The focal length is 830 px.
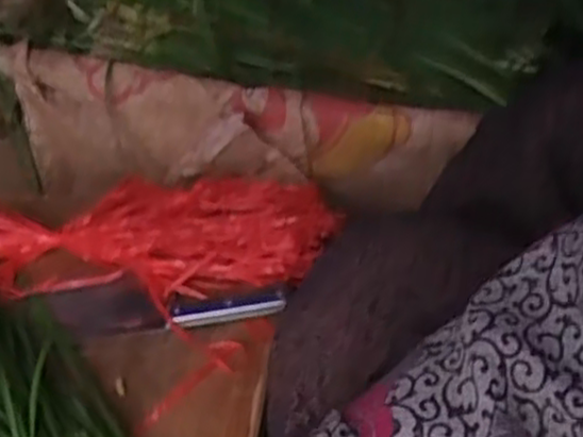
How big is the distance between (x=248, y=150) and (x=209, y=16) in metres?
0.153

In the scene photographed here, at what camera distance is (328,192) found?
32.50 inches

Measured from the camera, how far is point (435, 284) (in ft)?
1.423

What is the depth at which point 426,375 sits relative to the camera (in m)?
0.355

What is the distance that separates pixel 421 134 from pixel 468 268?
1.177ft

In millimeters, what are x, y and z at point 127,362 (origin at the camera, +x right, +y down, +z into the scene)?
(-136, 120, 699)

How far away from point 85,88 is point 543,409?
0.671 m

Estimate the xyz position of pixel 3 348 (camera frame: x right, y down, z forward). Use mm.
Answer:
(-230, 105, 681)

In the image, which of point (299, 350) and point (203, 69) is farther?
point (203, 69)

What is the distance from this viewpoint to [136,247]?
30.51 inches

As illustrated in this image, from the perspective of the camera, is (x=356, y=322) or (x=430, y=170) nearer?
(x=356, y=322)

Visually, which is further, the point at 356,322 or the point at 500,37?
the point at 500,37

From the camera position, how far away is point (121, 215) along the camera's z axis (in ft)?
2.676

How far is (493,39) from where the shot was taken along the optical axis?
0.795 metres

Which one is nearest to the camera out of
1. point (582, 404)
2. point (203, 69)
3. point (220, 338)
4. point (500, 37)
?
point (582, 404)

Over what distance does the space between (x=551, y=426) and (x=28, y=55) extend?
2.408ft

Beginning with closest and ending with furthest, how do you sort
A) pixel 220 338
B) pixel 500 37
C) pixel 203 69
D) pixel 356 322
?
1. pixel 356 322
2. pixel 220 338
3. pixel 500 37
4. pixel 203 69

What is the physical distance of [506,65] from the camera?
814 millimetres

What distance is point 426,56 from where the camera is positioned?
81.3 cm

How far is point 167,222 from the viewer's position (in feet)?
2.552

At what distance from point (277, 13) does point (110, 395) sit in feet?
1.370

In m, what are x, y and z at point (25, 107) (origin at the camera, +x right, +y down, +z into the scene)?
(-0.288, -0.119, 0.942)

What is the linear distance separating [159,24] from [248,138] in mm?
161
